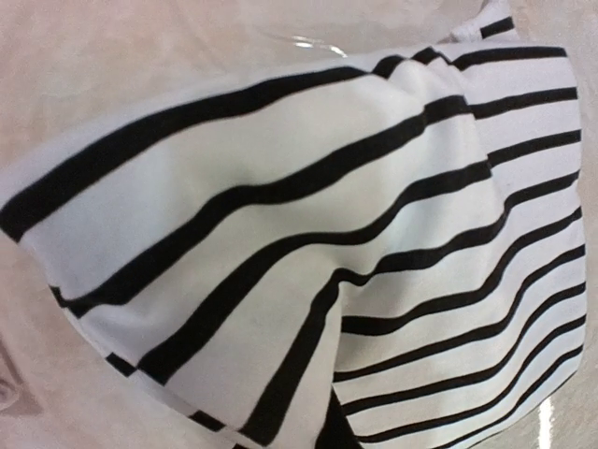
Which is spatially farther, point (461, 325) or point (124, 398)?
point (124, 398)

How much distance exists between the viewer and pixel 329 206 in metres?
0.100

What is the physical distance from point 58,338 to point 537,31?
29.6 cm

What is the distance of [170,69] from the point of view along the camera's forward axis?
11.0cm

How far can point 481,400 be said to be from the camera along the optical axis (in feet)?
0.399

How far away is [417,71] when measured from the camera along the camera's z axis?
99mm

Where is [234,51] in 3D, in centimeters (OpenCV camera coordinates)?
(-2.4, -6.5, 11.0)

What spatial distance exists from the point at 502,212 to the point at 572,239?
0.054 m

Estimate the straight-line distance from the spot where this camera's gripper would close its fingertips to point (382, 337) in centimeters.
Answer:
4.1

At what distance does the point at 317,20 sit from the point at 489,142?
83 mm

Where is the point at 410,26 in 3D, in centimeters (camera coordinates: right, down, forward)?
(4.6, -7.9, 10.8)

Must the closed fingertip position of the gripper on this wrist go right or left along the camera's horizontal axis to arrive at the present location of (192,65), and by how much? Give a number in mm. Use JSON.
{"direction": "left", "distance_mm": 41}

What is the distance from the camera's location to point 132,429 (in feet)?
0.471

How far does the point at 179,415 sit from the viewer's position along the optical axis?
0.461ft

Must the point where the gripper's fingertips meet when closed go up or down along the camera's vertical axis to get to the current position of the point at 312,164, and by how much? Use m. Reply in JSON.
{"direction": "up", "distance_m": 0.070}

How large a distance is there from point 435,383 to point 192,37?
7.01 inches

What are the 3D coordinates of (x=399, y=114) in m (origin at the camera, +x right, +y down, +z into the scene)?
(0.034, -0.035, 0.099)

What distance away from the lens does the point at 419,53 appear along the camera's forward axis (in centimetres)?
10.4

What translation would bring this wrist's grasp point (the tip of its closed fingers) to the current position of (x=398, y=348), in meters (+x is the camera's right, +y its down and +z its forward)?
(0.040, -0.001, 0.023)

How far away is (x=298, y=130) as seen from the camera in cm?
9.3

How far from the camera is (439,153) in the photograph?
0.106 m

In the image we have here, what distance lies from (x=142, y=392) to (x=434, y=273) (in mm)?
153

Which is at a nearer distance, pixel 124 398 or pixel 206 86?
pixel 206 86

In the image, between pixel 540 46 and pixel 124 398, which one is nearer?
pixel 540 46

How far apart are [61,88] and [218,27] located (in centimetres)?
7.9
